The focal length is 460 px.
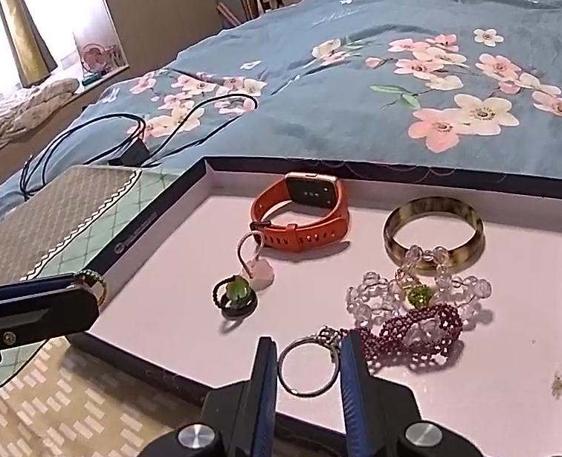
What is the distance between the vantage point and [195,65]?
3.885 feet

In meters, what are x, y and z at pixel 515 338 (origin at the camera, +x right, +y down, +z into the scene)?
(0.115, 0.054, 0.200)

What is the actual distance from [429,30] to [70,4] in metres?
2.366

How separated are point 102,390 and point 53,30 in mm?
2693

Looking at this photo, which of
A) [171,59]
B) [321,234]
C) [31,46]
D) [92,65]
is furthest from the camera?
[171,59]

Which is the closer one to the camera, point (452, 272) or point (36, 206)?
point (452, 272)

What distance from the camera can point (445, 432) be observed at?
0.253 feet

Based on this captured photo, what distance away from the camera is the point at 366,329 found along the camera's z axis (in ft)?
0.748

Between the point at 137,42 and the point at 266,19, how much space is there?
1.317m

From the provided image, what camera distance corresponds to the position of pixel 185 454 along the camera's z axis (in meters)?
0.073

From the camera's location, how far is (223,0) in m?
2.755

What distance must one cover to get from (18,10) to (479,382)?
8.985 ft

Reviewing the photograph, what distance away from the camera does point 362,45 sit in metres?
0.779

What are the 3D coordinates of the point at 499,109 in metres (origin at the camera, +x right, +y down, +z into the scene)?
(0.277, -0.154, 0.522)

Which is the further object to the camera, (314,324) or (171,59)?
(171,59)

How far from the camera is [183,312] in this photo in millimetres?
277

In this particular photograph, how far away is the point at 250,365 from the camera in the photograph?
0.760ft

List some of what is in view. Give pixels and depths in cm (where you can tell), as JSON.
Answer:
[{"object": "small green-and-black charm", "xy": [236, 296], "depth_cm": 26.3}, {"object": "purple bead bracelet", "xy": [422, 337]}, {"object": "silver ring", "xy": [309, 370]}, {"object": "orange smartwatch", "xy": [303, 215]}, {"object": "amber bangle", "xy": [433, 231]}]
